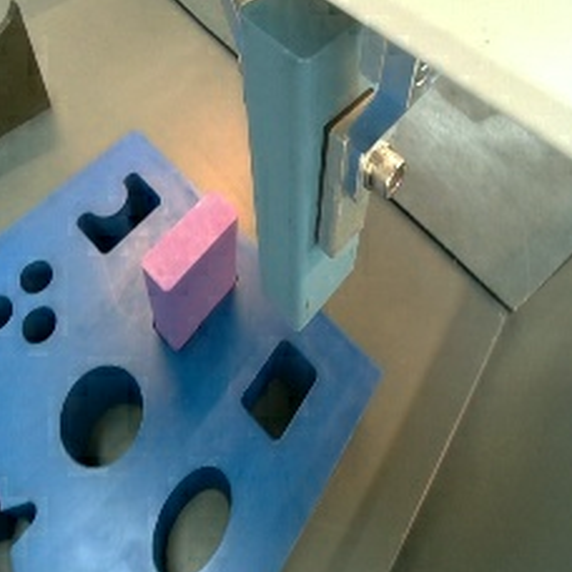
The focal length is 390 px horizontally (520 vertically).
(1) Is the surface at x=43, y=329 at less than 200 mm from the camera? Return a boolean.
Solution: False
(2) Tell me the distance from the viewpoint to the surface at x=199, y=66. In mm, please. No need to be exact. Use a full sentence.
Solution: The surface at x=199, y=66 is at a depth of 415 mm.
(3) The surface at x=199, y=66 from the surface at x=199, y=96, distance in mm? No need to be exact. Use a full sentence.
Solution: The estimated distance from the surface at x=199, y=96 to the surface at x=199, y=66 is 37 mm.
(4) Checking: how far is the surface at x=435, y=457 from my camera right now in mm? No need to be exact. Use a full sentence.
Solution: The surface at x=435, y=457 is at a depth of 279 mm.
